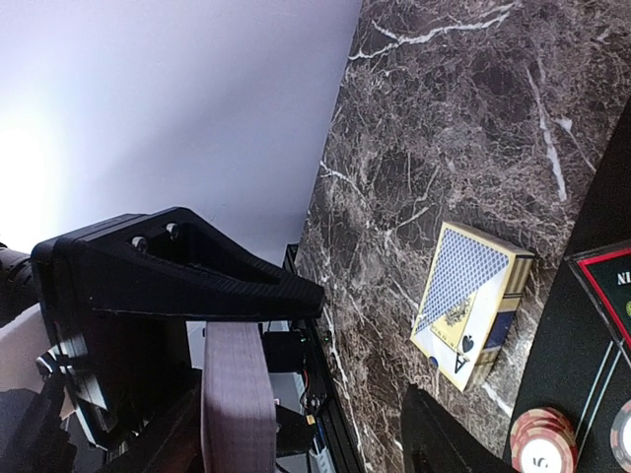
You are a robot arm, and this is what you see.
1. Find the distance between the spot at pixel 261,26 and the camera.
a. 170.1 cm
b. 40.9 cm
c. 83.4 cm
b. 40.9 cm
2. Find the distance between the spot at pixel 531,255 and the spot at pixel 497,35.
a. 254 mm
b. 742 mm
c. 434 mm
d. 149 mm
d. 149 mm
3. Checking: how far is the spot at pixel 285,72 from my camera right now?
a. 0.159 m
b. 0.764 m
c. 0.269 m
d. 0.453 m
d. 0.453 m
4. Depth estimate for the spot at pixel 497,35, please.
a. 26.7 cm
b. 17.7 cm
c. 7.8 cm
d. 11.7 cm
b. 17.7 cm
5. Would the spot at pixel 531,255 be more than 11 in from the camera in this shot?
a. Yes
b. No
b. No
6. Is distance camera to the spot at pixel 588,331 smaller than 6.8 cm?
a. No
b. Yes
a. No
